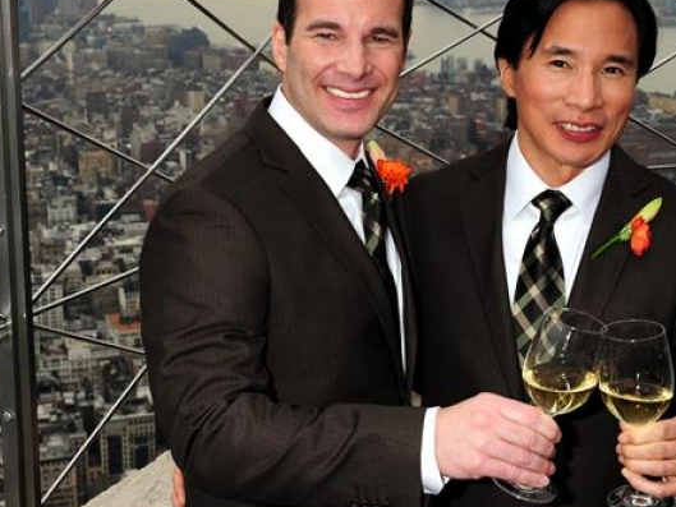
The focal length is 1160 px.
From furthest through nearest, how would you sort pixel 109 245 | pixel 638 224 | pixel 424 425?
1. pixel 109 245
2. pixel 638 224
3. pixel 424 425

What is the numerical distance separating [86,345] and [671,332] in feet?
4.11

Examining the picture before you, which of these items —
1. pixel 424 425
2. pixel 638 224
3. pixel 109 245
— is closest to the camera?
pixel 424 425

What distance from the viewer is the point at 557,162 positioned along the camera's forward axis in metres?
1.63

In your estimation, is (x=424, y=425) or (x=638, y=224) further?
(x=638, y=224)

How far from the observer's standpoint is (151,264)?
1341 mm

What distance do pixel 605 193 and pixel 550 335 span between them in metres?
0.36

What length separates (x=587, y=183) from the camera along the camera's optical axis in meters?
1.65

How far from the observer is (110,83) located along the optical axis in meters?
2.27

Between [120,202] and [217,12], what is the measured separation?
0.49 metres

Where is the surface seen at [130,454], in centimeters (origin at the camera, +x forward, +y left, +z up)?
(266, 48, -46)

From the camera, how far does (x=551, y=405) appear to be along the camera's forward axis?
53.6 inches

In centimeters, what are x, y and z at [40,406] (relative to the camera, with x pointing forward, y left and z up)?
(221, 57, -29)

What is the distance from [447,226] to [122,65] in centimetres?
90

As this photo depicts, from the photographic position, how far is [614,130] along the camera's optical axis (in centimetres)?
159

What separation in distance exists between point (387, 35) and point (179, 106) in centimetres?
110

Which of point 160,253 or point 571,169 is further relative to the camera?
point 571,169

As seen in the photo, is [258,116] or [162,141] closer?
[258,116]

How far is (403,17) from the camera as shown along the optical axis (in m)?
1.51

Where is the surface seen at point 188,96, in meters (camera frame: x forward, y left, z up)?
(2.52, 0.33, 0.34)

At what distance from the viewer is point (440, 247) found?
5.46ft

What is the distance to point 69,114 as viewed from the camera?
7.07 ft

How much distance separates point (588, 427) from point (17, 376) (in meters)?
1.04
